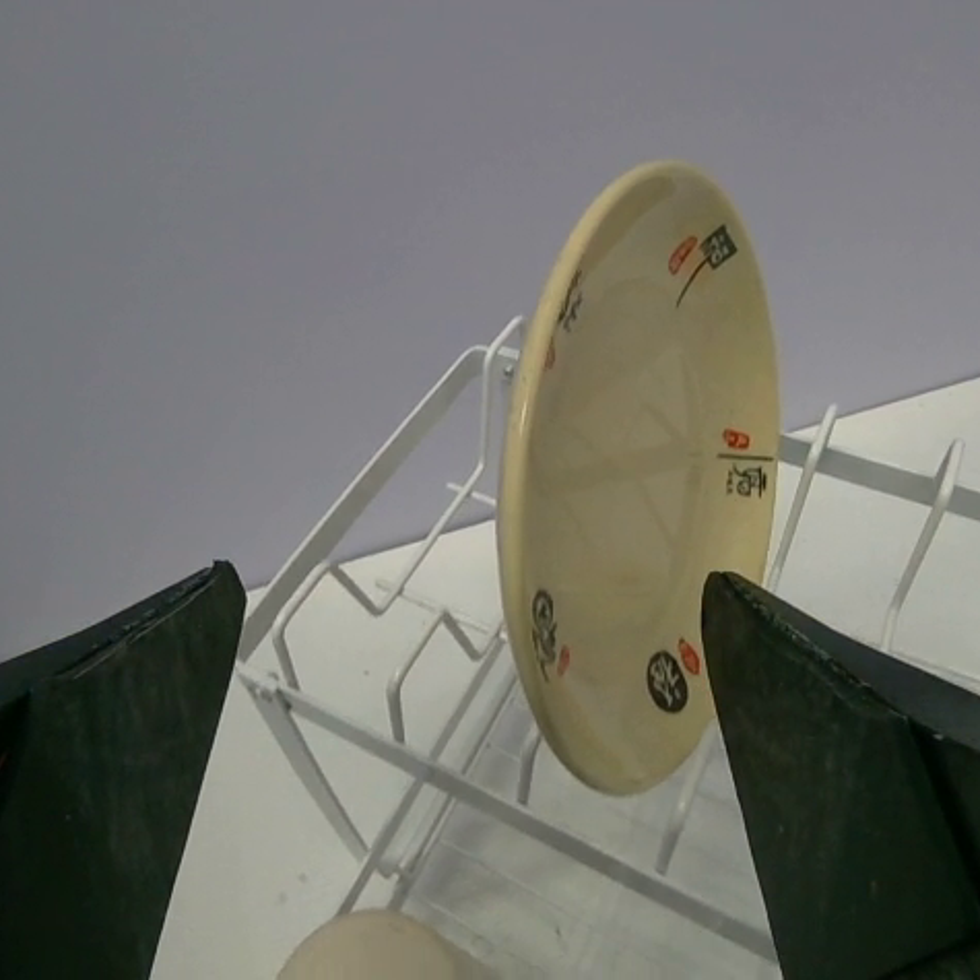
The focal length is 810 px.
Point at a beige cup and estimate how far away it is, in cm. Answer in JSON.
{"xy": [364, 943], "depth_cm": 24.6}
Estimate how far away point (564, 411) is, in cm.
18.2
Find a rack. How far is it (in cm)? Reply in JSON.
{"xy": [556, 877], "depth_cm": 41.6}
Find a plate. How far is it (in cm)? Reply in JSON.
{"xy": [642, 421], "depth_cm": 21.8}
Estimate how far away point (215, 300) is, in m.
0.389
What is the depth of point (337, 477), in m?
0.503
